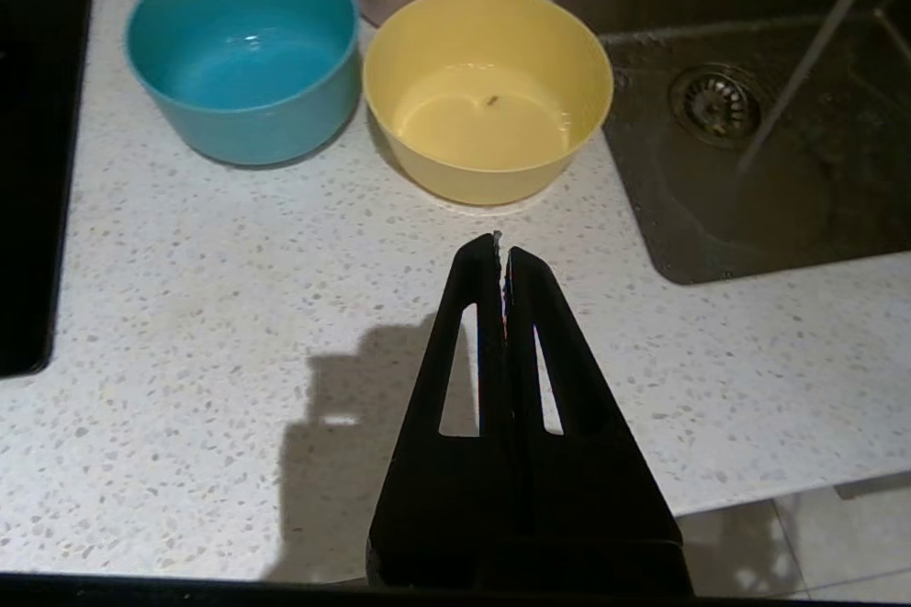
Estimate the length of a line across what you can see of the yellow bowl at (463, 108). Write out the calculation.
Actual size ~ 11.8 cm
Opposite edges: (408, 173), (553, 4)
Apparent size = sqrt((553 - 408)**2 + (173 - 4)**2) = 223 px
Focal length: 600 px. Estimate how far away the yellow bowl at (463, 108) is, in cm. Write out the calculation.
Distance = focal length * actual size / apparent size = 600 * 11.8 / 223 = 31.7 cm
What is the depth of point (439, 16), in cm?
32.9
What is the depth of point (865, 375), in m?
0.28
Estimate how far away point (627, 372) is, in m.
0.28
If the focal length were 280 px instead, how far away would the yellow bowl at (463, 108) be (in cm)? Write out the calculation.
Distance = focal length * actual size / apparent size = 280 * 11.8 / 223 = 14.8 cm
